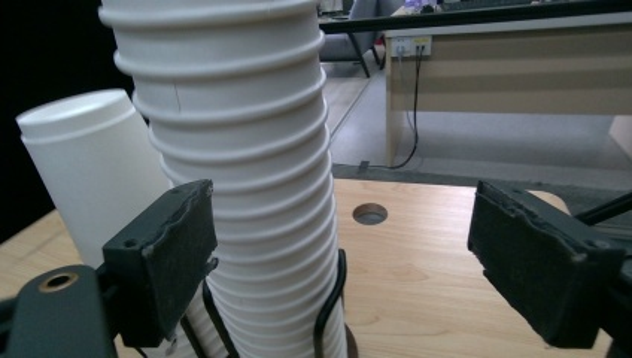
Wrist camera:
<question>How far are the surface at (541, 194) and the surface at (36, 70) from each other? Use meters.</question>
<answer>about 1.41 m</answer>
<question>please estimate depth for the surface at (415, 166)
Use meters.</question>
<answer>about 1.78 m</answer>
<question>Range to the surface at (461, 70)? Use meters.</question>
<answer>about 1.41 m</answer>
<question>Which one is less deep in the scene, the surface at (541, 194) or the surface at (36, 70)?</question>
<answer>the surface at (541, 194)</answer>
